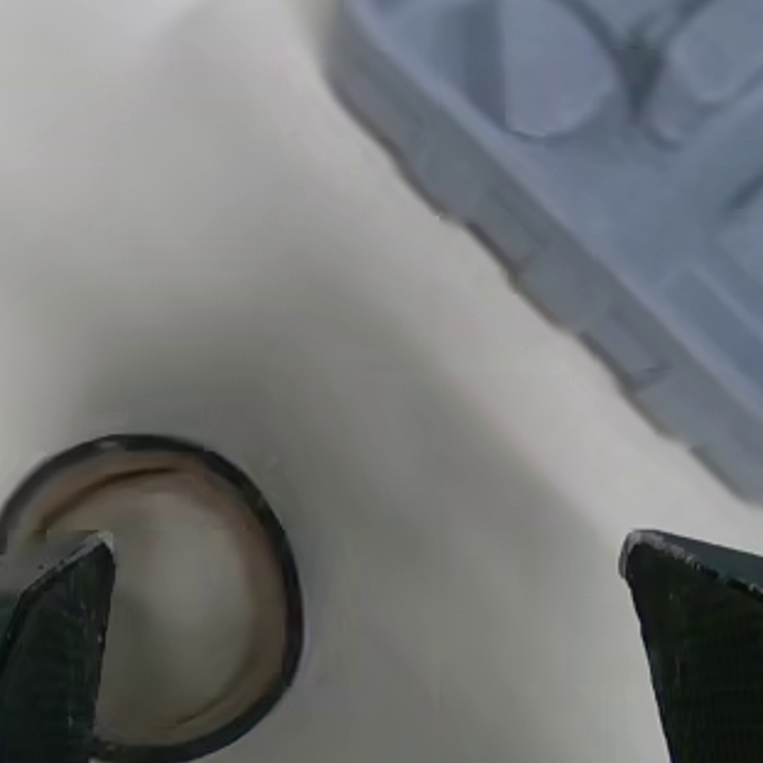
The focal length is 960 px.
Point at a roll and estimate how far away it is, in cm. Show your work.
Position in the image: (158, 631)
Edges: (85, 443), (238, 736)
Size in the image = sqrt((238 - 85)^2 + (736 - 443)^2) = 331 px
Physical size: about 4.5 cm
Distance from the camera = focal length * physical size / size in the image = 960 * 4.5 / 331 = 13.1 cm
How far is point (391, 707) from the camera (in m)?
0.131
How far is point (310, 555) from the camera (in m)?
0.137
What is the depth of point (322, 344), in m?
0.146
